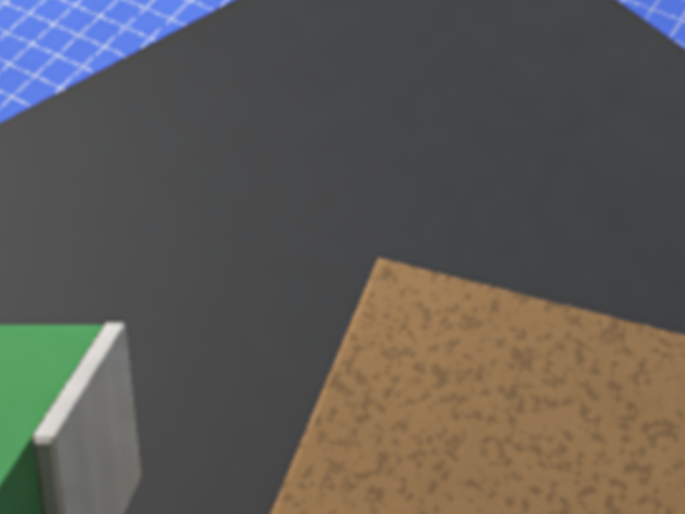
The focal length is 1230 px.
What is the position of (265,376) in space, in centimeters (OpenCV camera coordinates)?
(-1.7, 2.6, 27.6)

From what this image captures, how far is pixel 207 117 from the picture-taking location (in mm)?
322

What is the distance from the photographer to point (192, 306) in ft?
0.94

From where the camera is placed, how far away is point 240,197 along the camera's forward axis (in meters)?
0.31

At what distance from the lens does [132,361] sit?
0.28 metres

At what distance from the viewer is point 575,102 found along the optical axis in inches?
12.52

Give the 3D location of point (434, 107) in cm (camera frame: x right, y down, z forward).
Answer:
(2.4, -3.9, 32.0)

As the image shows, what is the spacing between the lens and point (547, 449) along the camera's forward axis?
0.648 ft

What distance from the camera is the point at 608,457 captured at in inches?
7.71

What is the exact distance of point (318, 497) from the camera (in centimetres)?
19.6

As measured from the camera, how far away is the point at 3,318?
0.950 ft
